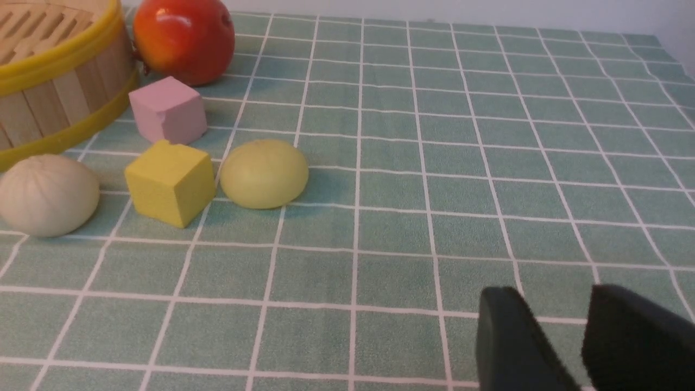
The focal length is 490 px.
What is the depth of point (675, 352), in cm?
8.8
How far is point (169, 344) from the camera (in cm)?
24.8
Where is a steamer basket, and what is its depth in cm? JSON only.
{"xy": [68, 71], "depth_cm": 33.2}
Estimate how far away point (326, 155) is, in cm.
37.2
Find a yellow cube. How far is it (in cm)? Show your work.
Location: (170, 175)
Edge pixels: (127, 167), (213, 197)
Apparent size = √((213 - 127)² + (197 - 167)²) = 91 px
Real size ≈ 5.4 cm
Depth = focal length × real size / apparent size = 490 × 5.4 / 91 = 29.1 cm
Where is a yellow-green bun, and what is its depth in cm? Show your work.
Location: (264, 172)
Edge pixels: (220, 174), (308, 174)
Apparent size = 308 - 220 = 88 px
Real size ≈ 5.5 cm
Depth = focal length × real size / apparent size = 490 × 5.5 / 88 = 30.6 cm
